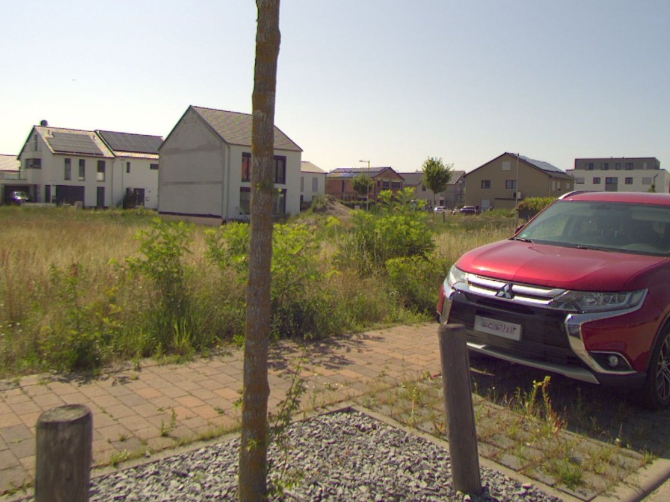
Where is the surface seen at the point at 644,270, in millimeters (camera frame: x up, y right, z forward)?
(-133, 2264, 4456)

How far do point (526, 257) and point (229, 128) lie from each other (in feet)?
158

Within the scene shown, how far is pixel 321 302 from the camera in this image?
716cm

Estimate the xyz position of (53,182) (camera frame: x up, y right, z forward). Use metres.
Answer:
(7.02, -29.88, 62.42)

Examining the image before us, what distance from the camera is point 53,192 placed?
205ft

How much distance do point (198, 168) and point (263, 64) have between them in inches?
1984

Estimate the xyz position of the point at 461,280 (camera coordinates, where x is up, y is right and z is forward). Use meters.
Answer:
(-0.24, 1.06, 5.05)

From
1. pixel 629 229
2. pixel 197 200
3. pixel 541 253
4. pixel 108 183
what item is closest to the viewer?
pixel 541 253

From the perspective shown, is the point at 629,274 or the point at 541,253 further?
the point at 541,253

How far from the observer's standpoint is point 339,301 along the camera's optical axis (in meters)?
7.38

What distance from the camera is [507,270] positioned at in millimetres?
4754

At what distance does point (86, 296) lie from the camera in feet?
19.0

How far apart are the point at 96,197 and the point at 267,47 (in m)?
68.6

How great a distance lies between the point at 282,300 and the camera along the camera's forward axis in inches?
261

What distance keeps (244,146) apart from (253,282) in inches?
1747

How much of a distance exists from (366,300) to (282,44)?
5.12 metres

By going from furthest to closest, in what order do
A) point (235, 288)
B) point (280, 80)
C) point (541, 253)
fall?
point (235, 288) > point (541, 253) > point (280, 80)

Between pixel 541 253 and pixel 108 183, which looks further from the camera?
pixel 108 183

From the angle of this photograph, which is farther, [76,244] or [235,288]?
[76,244]

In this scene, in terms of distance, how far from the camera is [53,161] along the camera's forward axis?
62261 mm

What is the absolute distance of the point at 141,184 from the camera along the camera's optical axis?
6910 cm

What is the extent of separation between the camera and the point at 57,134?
215ft

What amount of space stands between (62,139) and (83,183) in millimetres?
5300
